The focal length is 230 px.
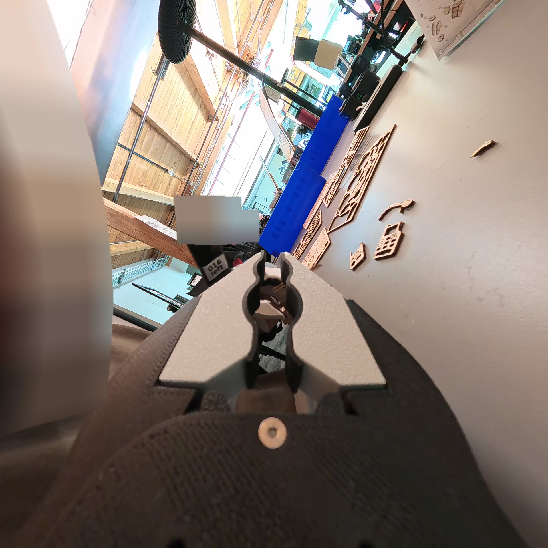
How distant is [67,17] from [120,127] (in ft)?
2.568

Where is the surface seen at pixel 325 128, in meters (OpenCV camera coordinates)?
(0.200, -0.567, 0.893)

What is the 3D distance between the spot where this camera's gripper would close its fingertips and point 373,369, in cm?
10.0

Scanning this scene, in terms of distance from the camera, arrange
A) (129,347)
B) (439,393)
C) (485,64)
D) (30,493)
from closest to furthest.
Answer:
(439,393), (30,493), (485,64), (129,347)

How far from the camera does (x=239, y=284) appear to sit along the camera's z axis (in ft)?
0.336

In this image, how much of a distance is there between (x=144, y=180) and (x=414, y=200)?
5.566 metres

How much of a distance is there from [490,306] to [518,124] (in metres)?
0.118

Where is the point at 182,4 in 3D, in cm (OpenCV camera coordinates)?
(-55.5, -163.2, 139.5)

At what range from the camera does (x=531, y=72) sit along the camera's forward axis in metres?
0.145

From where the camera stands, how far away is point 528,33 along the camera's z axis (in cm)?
16.5

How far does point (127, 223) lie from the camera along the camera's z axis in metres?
2.030

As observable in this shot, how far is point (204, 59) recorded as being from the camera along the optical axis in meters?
4.527

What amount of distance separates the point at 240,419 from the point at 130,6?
10.064 feet

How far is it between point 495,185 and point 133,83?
2.917 m

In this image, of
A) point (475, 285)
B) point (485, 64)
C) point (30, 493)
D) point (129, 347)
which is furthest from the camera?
point (129, 347)

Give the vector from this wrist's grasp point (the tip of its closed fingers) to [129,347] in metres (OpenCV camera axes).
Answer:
(-0.193, 0.112, 0.154)

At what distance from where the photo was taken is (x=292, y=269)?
114 mm

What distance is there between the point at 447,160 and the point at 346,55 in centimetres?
315.0

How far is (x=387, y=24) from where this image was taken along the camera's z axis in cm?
166.4

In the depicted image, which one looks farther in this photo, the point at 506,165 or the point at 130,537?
the point at 506,165

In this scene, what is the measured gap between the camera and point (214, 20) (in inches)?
169.52

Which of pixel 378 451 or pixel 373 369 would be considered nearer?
pixel 378 451

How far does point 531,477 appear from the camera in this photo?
7.1 cm

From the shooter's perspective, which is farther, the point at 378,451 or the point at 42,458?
the point at 42,458

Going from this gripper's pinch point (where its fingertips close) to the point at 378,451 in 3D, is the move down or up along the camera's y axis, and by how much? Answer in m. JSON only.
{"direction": "down", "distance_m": 0.051}

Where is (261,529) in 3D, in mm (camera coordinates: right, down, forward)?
(-2, 42, 38)

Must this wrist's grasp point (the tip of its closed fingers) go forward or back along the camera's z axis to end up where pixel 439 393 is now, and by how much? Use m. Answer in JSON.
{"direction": "back", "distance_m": 0.091}
